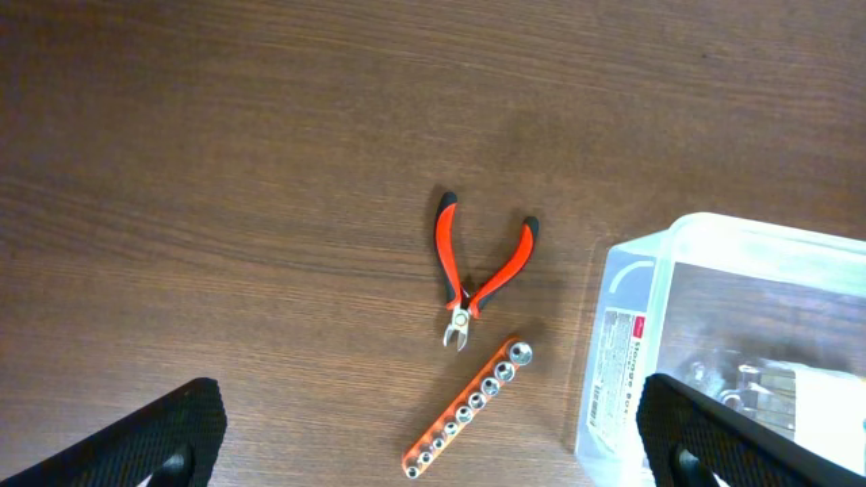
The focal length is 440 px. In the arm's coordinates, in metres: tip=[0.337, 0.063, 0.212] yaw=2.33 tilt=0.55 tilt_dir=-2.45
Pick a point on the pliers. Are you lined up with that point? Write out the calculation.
Pliers: at (464, 305)
Going straight down, the gripper lands at: (418, 318)
Gap right in the image ≈ 0.032 m
Gap up in the image ≈ 0.011 m
Image right, in the arm's axes = (cos(yaw), sin(yaw)) = (cos(2.33), sin(2.33)) = (-0.688, 0.725)
Image up, in the arm's axes = (-sin(yaw), cos(yaw)) = (-0.725, -0.688)
Move = gap right · image right + gap up · image up = 0.032 · (-0.688, 0.725) + 0.011 · (-0.725, -0.688) = (-0.030, 0.016) m
Goal = tip + move = (0.337, 0.063) + (-0.030, 0.016) = (0.307, 0.079) m
Distance to move = √((-0.030)² + 0.016²) = 0.034 m
Lined up (within 0.02 m)? 0.034 ≥ 0.02, so no
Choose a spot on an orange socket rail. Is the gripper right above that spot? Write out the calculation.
Orange socket rail: at (512, 356)
Going straight down, the gripper lands at: (418, 318)
Gap right in the image ≈ 0.066 m
Gap up in the image ≈ -0.024 m
Image right, in the arm's axes = (cos(yaw), sin(yaw)) = (cos(2.33), sin(2.33)) = (-0.688, 0.725)
Image up, in the arm's axes = (-sin(yaw), cos(yaw)) = (-0.725, -0.688)
Move = gap right · image right + gap up · image up = 0.066 · (-0.688, 0.725) + (-0.024) · (-0.725, -0.688) = (-0.028, 0.064) m
Goal = tip + move = (0.337, 0.063) + (-0.028, 0.064) = (0.309, 0.127) m
Distance to move = √((-0.028)² + 0.064²) = 0.070 m
Lined up (within 0.02 m)? 0.070 ≥ 0.02, so no
